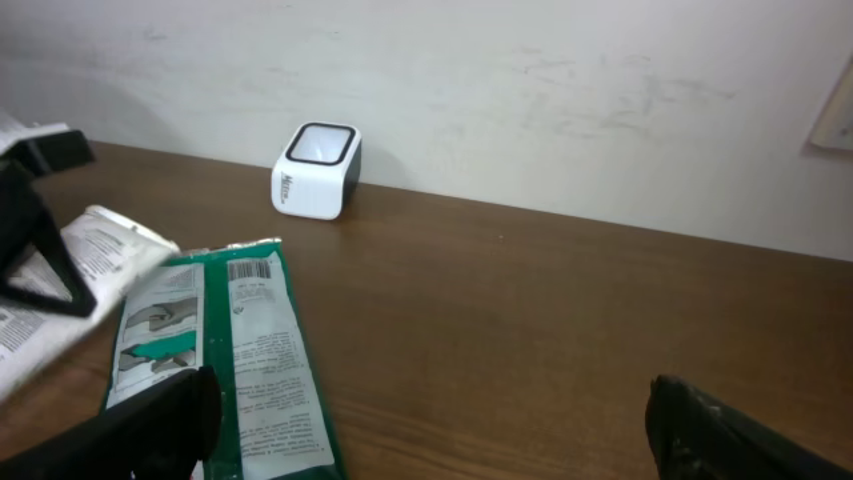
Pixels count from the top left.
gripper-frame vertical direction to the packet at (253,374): Down.
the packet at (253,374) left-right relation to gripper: Left.
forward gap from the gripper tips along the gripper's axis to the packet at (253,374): 16.4 cm.
